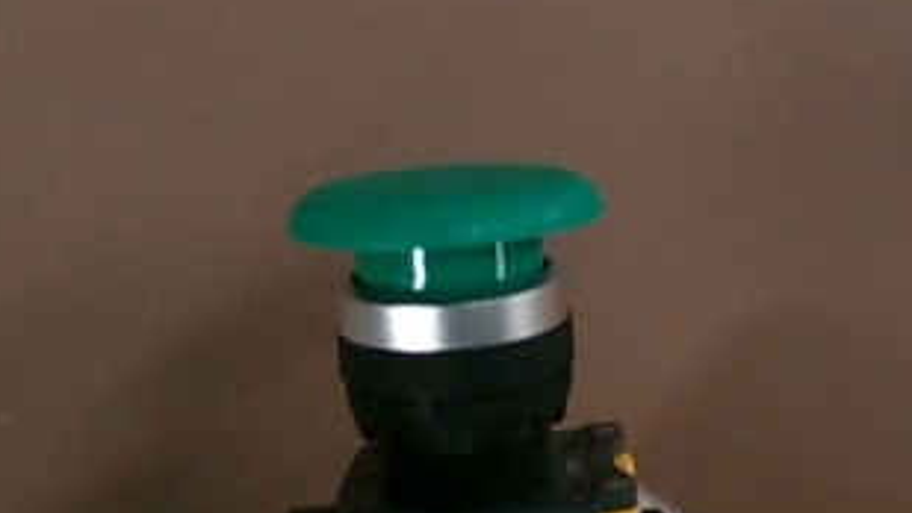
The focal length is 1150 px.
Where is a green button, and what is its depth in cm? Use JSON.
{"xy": [435, 234], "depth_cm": 13.2}
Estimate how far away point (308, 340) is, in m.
0.321
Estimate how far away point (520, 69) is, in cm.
31.5
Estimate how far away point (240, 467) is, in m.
0.325
